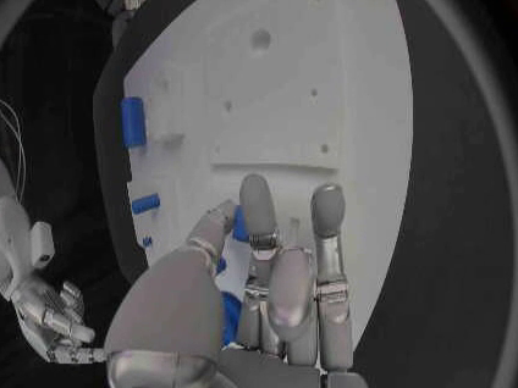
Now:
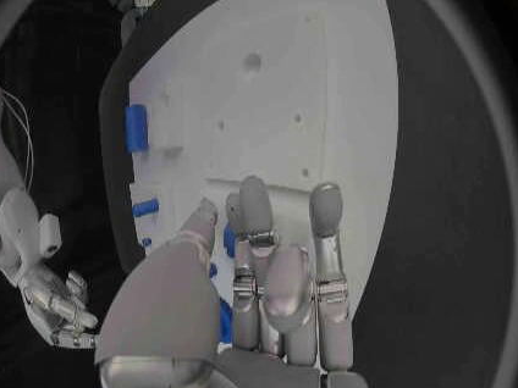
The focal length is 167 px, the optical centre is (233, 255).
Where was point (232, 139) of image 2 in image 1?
[241, 120]
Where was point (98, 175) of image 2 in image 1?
[93, 178]
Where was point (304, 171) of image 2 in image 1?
[324, 147]
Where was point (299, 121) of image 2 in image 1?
[315, 95]
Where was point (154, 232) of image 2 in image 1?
[155, 230]
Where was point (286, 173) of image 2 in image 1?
[303, 151]
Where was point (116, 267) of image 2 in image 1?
[115, 273]
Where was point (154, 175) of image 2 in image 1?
[153, 169]
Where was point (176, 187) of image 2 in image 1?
[178, 178]
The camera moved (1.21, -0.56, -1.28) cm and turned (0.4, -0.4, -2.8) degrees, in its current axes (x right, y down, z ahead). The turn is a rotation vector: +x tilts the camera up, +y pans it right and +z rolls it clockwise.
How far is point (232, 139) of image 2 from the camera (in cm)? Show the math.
In image 1: (241, 120)
Lens distortion: too large to triangulate
Depth by eye ≈ 12.9 cm
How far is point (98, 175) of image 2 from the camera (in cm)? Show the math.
In image 1: (93, 178)
Lens distortion: too large to triangulate
Depth by eye ≈ 49.0 cm
